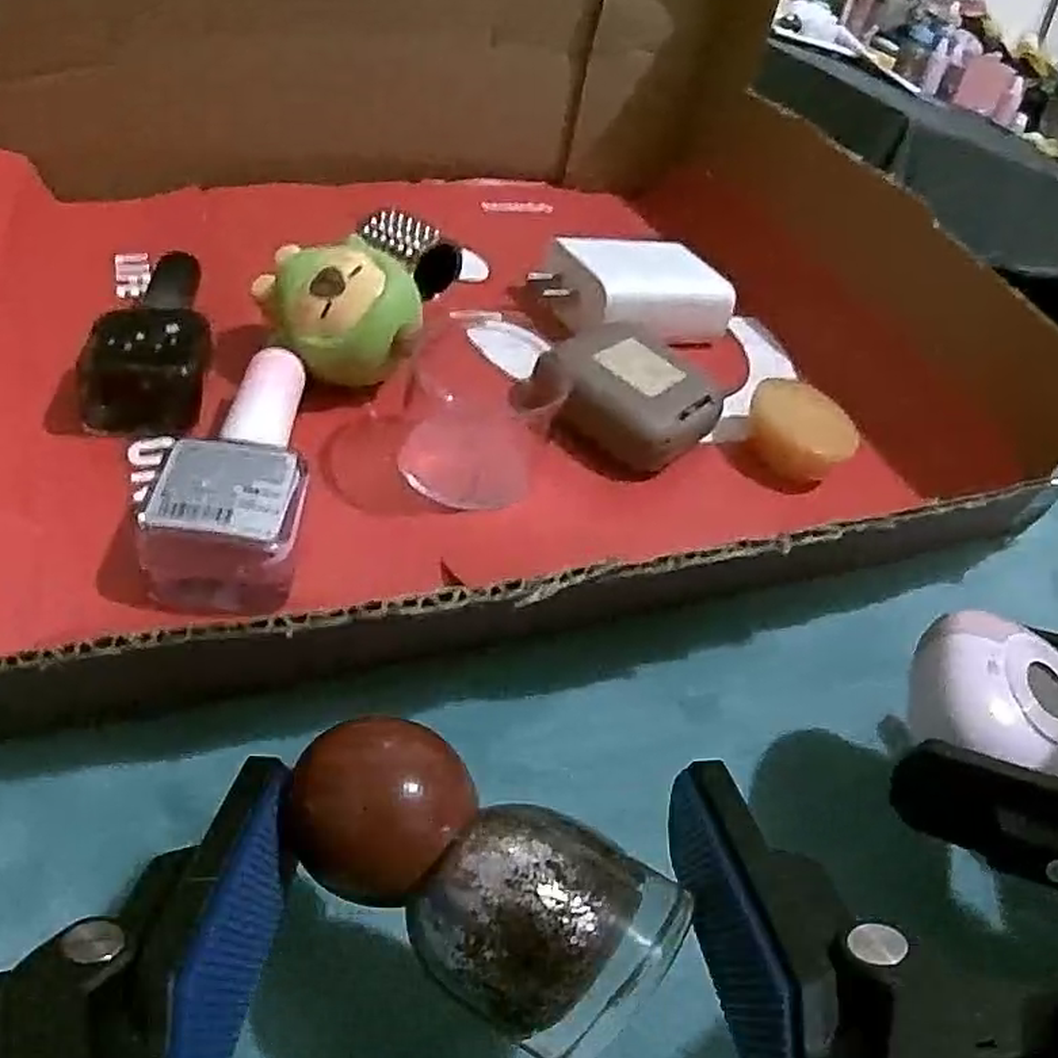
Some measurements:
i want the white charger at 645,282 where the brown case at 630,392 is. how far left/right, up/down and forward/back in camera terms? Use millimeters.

15 millimeters to the left; 48 millimeters down; 43 millimeters back.

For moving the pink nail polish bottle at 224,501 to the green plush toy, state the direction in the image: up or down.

Up.

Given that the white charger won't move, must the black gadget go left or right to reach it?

Right.

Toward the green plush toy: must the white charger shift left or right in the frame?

Left.

